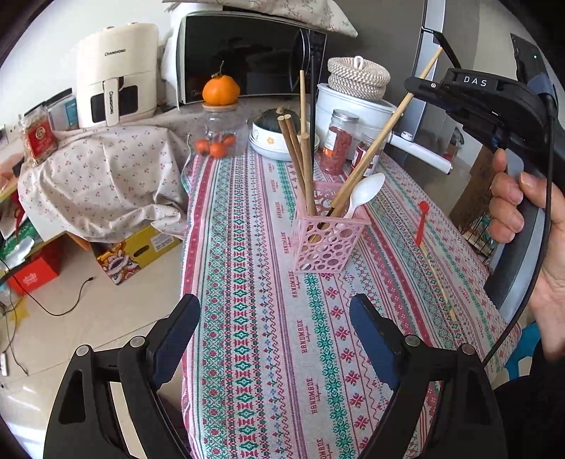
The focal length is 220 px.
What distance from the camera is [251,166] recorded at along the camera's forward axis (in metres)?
0.47

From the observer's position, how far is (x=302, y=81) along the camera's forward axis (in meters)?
0.20

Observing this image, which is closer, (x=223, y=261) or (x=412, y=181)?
(x=223, y=261)

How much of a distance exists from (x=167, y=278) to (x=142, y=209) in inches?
8.71

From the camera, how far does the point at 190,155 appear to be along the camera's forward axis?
49.0 centimetres

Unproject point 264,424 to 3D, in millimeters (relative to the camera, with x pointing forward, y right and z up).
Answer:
(153, -11, -181)

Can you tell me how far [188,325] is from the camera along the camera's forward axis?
91mm

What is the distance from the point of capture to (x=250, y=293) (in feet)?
0.86

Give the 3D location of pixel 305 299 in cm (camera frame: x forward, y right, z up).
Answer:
(26.3, 3.7, -7.6)

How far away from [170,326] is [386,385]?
0.24m

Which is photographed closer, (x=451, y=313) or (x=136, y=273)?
(x=451, y=313)

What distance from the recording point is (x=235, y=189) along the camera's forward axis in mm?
402

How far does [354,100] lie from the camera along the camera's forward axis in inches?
16.07

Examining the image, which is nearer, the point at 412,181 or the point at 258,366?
the point at 258,366

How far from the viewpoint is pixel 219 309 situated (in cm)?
24.1

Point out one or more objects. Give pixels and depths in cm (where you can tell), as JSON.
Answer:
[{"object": "patterned tablecloth", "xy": [254, 317], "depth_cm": 23.9}, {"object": "air fryer", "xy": [117, 73]}, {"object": "white spoon", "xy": [365, 192], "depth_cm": 23.4}, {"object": "pink perforated holder", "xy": [326, 243], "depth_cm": 25.0}, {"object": "microwave", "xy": [247, 57], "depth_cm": 42.3}, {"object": "green squash", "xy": [268, 120], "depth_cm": 44.7}]

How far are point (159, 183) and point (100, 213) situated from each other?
0.19 meters

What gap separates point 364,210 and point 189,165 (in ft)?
1.49
